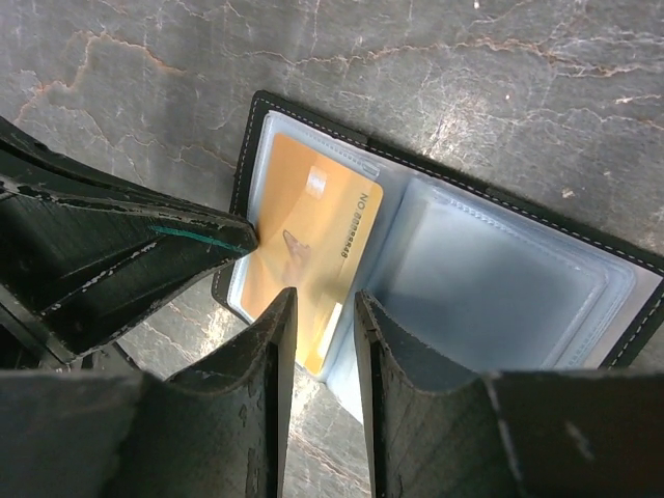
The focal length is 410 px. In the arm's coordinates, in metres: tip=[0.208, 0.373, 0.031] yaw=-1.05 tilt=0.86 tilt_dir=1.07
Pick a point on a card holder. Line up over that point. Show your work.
Card holder: pixel (520, 287)
Where the gripper would land: (335, 293)
Gap right in the image ≈ 0.065 m
Gap up in the image ≈ 0.010 m
Image right, in the arm's axes = (cos(yaw), sin(yaw)) = (cos(-1.05), sin(-1.05)) = (0.498, -0.867)
Image up, in the arm's axes = (-sin(yaw), cos(yaw)) = (0.867, 0.498)
Move = gap right · image right + gap up · image up = 0.065 · (0.498, -0.867) + 0.010 · (0.867, 0.498) = (0.041, -0.051) m
Target = tip + move = (0.208, 0.373) + (0.041, -0.051) = (0.249, 0.322) m
Length of the move = √(0.041² + (-0.051)²) = 0.065 m
Lined up before the move (within 0.02 m)? 0.065 ≥ 0.02, so no
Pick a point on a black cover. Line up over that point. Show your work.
Black cover: pixel (648, 319)
Where the gripper would land: (335, 293)
Gap right in the image ≈ 0.098 m
Gap up in the image ≈ 0.004 m
Image right, in the arm's axes = (cos(yaw), sin(yaw)) = (cos(-1.05), sin(-1.05)) = (0.498, -0.867)
Image up, in the arm's axes = (-sin(yaw), cos(yaw)) = (0.867, 0.498)
Move = gap right · image right + gap up · image up = 0.098 · (0.498, -0.867) + 0.004 · (0.867, 0.498) = (0.052, -0.083) m
Target = tip + move = (0.208, 0.373) + (0.052, -0.083) = (0.260, 0.290) m
Length of the move = √(0.052² + (-0.083)²) = 0.098 m
Lined up before the move (within 0.02 m)? 0.098 ≥ 0.02, so no
